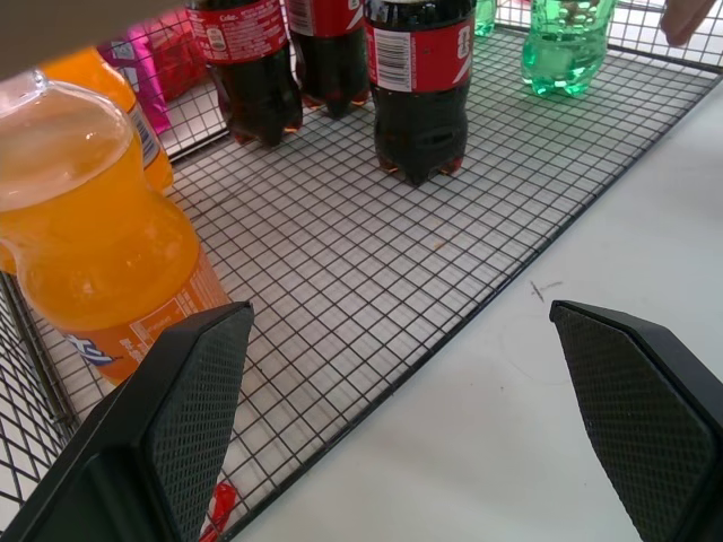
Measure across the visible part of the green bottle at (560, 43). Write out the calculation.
Actual span ≈ 5.9 cm
Endpoints: (527, 37), (605, 53)
Apparent span = sqrt((605 - 527)^2 + (53 - 37)^2) = 80 px
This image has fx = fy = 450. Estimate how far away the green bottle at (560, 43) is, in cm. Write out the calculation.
Depth = focal length * actual span / apparent span = 450 * 5.9 / 80 = 33.2 cm
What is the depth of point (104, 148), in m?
0.14
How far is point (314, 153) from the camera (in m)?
0.34
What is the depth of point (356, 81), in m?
0.36
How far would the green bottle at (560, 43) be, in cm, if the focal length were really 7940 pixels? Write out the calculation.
Depth = focal length * actual span / apparent span = 7940 * 5.9 / 80 = 585.6 cm
